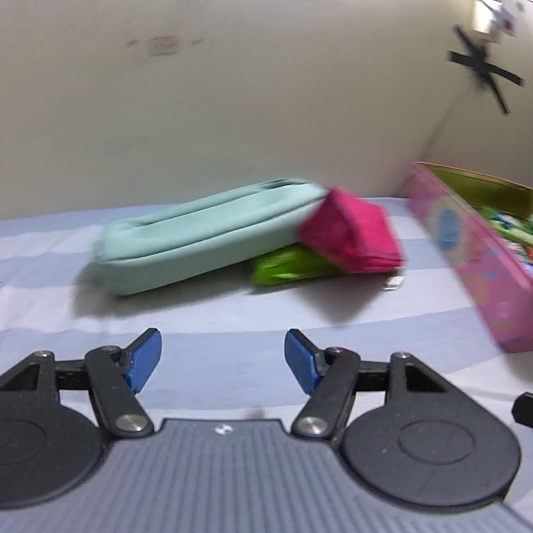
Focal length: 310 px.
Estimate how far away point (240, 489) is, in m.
0.04
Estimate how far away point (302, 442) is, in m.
0.06
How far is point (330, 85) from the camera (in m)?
0.33
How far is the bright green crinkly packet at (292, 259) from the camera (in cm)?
26.0
